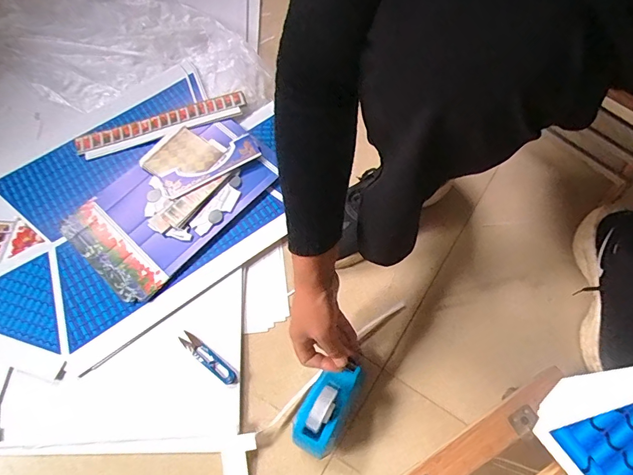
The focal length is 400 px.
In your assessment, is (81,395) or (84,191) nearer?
(81,395)

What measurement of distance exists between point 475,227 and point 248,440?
0.45 m

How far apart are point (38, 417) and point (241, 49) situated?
0.67 m

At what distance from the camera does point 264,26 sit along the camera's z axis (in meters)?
0.82

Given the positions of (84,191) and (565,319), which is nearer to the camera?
(565,319)

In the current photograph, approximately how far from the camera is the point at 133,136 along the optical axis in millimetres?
704

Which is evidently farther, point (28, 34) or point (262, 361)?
point (28, 34)

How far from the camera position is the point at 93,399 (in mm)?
546

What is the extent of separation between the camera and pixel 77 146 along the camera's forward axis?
70.4cm

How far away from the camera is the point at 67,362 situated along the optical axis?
0.56m

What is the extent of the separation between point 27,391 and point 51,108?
1.644ft

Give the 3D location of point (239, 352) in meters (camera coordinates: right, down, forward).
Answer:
(-0.109, 0.162, 0.565)

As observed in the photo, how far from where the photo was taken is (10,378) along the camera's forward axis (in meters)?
0.56

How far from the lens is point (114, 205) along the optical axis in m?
0.66

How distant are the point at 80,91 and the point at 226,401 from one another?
0.63 m

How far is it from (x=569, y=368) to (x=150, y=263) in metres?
0.61

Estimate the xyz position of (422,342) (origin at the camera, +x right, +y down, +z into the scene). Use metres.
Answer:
(0.152, 0.151, 0.571)

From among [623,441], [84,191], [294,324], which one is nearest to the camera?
[623,441]

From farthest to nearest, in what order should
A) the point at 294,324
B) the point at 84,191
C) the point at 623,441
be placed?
the point at 84,191
the point at 294,324
the point at 623,441

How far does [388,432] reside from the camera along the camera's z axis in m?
0.53

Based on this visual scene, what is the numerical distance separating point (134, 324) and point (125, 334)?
0.68 inches

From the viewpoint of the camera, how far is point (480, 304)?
1.934ft

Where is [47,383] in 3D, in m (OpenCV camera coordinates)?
(-0.373, 0.203, 0.552)
